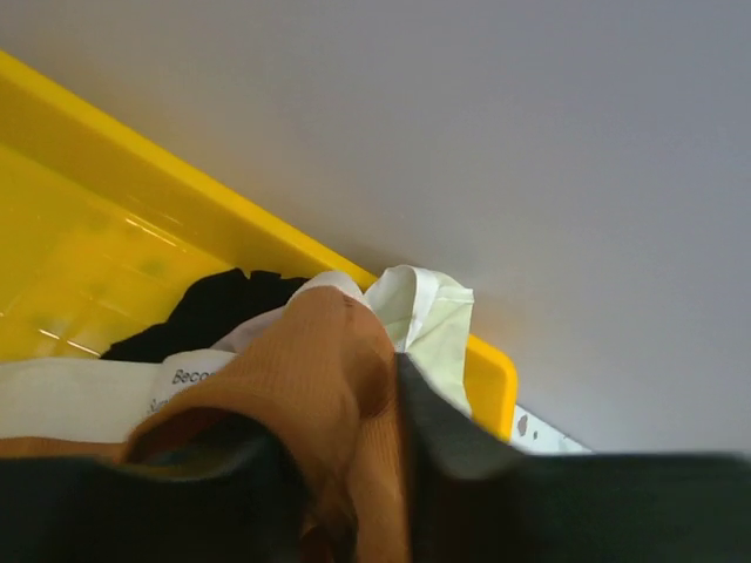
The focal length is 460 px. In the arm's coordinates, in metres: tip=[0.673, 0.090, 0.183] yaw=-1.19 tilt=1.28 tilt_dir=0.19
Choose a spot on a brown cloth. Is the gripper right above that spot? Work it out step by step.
Brown cloth: at (313, 380)
Spot straight below the gripper: (357, 360)
Offset right in the image ≈ -0.025 m
Offset up in the image ≈ -0.012 m
Image right, in the arm's axes = (cos(yaw), sin(yaw)) = (cos(-1.19), sin(-1.19)) = (0.372, -0.928)
Image up, in the arm's axes = (-sin(yaw), cos(yaw)) = (0.928, 0.372)
Move = offset right * image right + offset up * image up = -0.025 * (0.372, -0.928) + (-0.012) * (0.928, 0.372) = (-0.020, 0.019) m
Goal = tip + move = (0.673, 0.090) + (-0.020, 0.019) = (0.653, 0.109) m
Distance to move = sqrt((-0.020)^2 + 0.019^2) = 0.028 m
Lined up (within 0.02 m)? 0.028 >= 0.02, so no
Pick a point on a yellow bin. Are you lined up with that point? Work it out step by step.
Yellow bin: at (113, 223)
Spot straight below the gripper: (357, 360)
Offset right in the image ≈ -0.079 m
Offset up in the image ≈ 0.099 m
Image right, in the arm's axes = (cos(yaw), sin(yaw)) = (cos(-1.19), sin(-1.19)) = (0.372, -0.928)
Image up, in the arm's axes = (-sin(yaw), cos(yaw)) = (0.928, 0.372)
Move = offset right * image right + offset up * image up = -0.079 * (0.372, -0.928) + 0.099 * (0.928, 0.372) = (0.062, 0.110) m
Goal = tip + move = (0.673, 0.090) + (0.062, 0.110) = (0.735, 0.200) m
Distance to move = sqrt(0.062^2 + 0.110^2) = 0.126 m
Lined up (within 0.02 m)? 0.126 >= 0.02, so no
